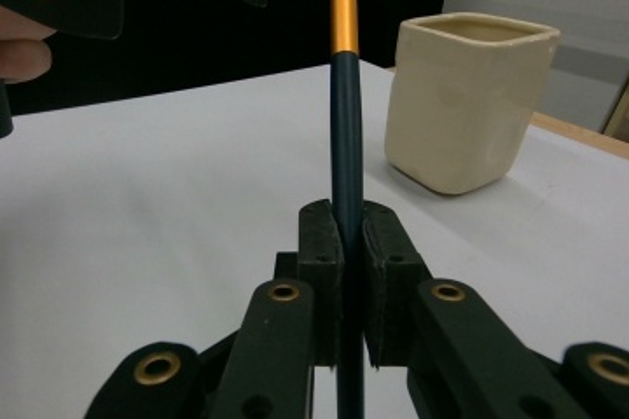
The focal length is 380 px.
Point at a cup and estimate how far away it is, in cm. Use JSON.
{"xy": [474, 56], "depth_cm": 21.2}
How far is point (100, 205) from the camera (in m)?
0.262
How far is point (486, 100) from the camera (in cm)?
22.6
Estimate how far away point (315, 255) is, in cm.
7.4
